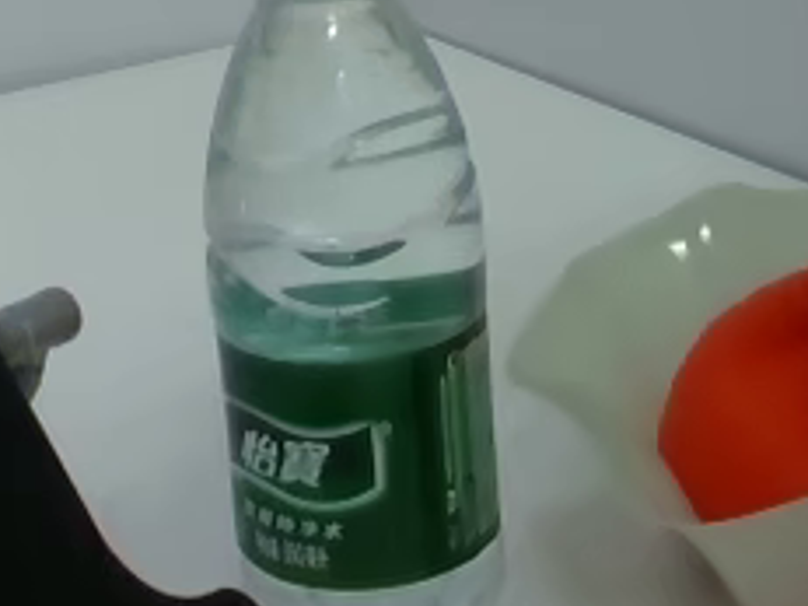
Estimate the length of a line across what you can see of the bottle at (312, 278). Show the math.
Actual span ≈ 5.8 cm
Opposite edges: (210, 284), (483, 268)
Span in pixels = √((483 - 210)² + (284 - 268)²) = 273 px
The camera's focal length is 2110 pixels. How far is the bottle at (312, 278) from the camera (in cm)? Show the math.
Distance from the camera = focal length · actual span / span in pixels = 2110 · 5.8 / 273 = 44.8 cm
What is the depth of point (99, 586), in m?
0.284
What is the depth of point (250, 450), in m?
0.455
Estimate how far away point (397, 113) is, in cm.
43.1
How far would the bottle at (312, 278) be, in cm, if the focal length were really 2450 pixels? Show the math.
Distance from the camera = focal length · actual span / span in pixels = 2450 · 5.8 / 273 = 52.1 cm
